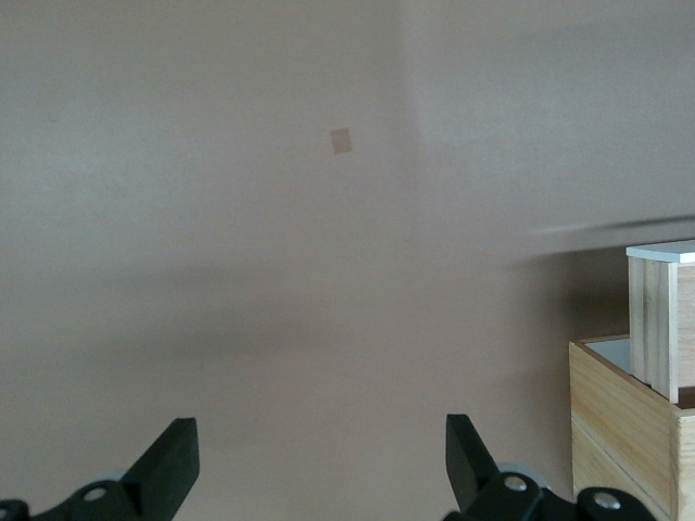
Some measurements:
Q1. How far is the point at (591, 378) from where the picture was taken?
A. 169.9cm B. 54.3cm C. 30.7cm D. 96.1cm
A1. B. 54.3cm

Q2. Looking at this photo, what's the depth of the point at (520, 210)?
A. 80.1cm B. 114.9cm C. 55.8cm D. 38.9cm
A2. C. 55.8cm

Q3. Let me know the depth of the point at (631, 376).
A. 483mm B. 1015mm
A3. A. 483mm

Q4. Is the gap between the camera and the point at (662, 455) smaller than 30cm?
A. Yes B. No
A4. B. No

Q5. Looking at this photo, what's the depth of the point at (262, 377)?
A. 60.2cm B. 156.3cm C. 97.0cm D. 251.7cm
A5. A. 60.2cm

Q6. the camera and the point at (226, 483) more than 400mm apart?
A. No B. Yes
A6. B. Yes

